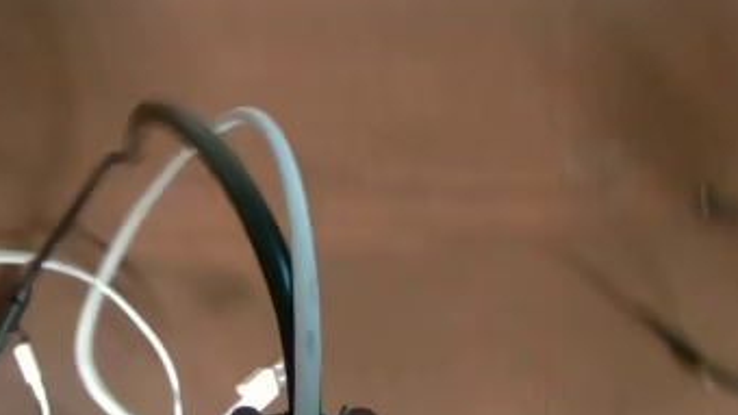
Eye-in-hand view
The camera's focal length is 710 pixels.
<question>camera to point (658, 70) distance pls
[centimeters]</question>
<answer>about 57.7 cm</answer>
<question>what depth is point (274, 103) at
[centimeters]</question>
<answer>about 39.5 cm</answer>
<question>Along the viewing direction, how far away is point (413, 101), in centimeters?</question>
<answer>about 44.5 cm</answer>
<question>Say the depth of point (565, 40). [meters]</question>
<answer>about 0.528 m</answer>
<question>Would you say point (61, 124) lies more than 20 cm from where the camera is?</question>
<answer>yes</answer>
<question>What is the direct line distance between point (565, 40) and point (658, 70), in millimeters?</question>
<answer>about 100 mm</answer>
